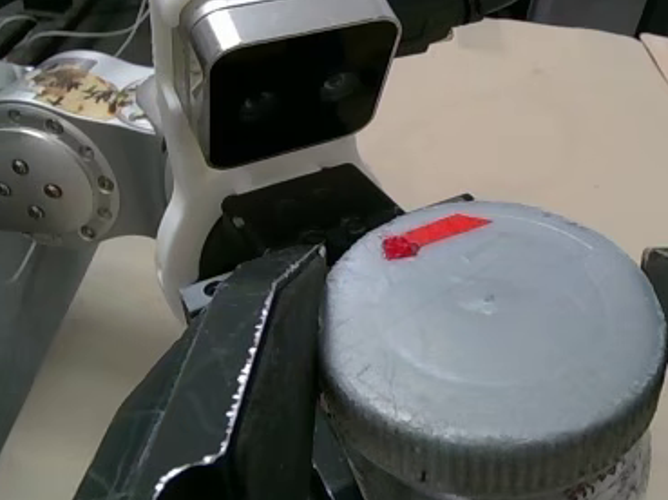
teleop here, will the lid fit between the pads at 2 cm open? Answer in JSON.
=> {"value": false}
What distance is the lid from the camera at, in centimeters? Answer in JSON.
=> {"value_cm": 9.1}
